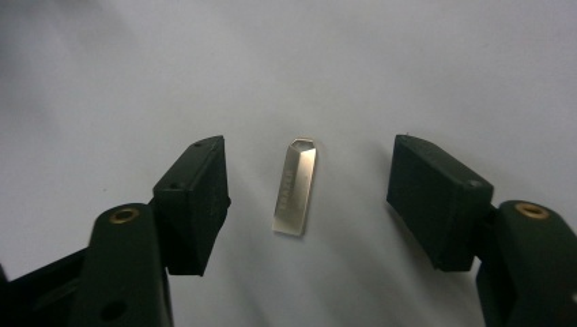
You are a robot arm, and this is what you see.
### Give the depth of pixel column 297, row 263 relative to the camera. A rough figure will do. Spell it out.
Eleven centimetres.

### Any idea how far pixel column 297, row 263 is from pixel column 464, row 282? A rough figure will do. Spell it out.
Six centimetres.

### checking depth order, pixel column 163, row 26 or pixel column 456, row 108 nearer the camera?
Pixel column 456, row 108.

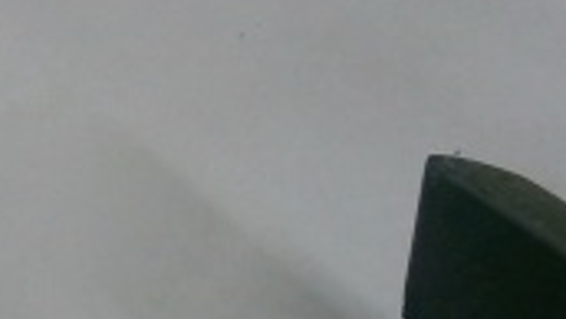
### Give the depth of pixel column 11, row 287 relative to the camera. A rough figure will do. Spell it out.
Fourteen centimetres.

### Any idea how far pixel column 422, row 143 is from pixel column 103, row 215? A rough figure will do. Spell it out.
Six centimetres.

